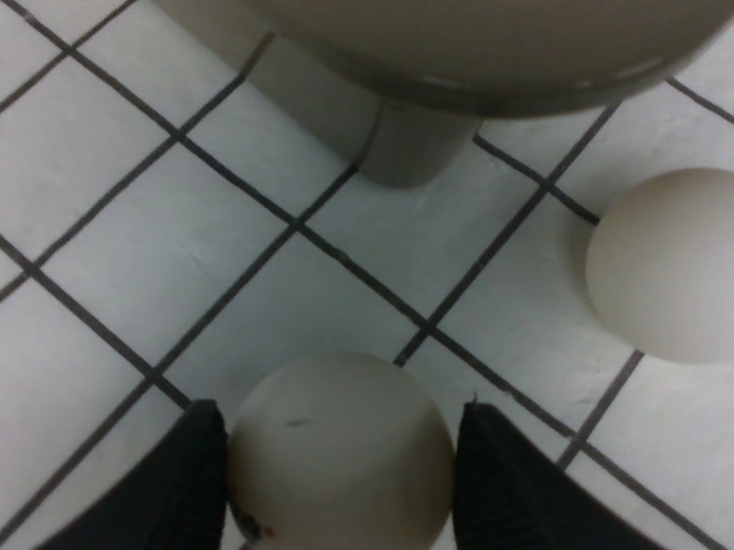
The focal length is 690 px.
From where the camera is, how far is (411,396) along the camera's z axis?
0.111 m

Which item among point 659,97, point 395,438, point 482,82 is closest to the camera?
point 482,82

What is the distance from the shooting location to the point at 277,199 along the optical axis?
0.537ft

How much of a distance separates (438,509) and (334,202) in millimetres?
82

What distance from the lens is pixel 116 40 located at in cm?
17.8

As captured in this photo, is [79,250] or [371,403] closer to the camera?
[371,403]

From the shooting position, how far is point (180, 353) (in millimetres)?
146

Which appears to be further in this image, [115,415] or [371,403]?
[115,415]

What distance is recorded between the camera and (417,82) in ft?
0.251

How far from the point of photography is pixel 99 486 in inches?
5.29

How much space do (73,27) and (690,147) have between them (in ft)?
0.537

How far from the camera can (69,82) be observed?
172 millimetres

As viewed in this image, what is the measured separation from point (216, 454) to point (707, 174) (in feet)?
0.367

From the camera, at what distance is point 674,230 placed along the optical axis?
0.458 ft

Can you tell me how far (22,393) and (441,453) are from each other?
3.51 inches

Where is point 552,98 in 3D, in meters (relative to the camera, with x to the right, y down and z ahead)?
(0.020, -0.019, 0.078)

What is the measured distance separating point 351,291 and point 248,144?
0.046m

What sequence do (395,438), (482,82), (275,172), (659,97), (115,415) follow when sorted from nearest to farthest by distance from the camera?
(482,82) < (395,438) < (115,415) < (275,172) < (659,97)

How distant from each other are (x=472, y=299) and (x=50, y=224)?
9.9cm

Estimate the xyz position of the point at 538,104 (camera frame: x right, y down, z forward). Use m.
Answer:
(0.019, -0.019, 0.078)

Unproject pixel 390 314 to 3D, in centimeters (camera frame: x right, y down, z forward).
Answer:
(0.5, 0.9, 15.6)

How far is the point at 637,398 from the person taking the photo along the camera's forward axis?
0.507 feet

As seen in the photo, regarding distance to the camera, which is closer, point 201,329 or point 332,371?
point 332,371
